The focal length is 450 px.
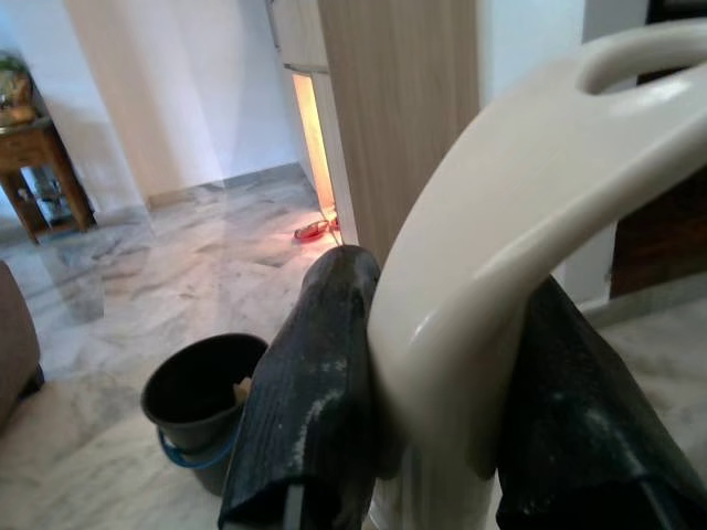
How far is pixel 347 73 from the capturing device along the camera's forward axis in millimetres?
1189

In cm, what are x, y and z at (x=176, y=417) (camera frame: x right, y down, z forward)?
(-39.3, 35.5, 98.2)

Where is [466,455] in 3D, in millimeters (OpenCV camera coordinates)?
(16, 29, 65)

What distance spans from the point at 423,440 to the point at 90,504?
1238 millimetres

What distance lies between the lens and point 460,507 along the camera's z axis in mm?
73

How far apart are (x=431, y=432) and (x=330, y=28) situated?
4.043 ft

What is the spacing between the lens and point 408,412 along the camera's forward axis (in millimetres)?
61

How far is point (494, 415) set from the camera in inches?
2.48

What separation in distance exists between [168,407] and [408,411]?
3.419 feet

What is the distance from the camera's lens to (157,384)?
3.125 ft

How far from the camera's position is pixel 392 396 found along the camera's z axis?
2.45 inches

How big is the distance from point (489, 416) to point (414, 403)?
0.037 feet

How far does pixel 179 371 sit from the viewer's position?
1006mm

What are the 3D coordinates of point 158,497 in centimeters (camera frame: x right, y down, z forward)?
(-43.6, 53.6, 99.0)

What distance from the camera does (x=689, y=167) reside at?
0.06 m

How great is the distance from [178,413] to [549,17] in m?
1.20

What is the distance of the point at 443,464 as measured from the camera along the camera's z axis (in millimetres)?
65
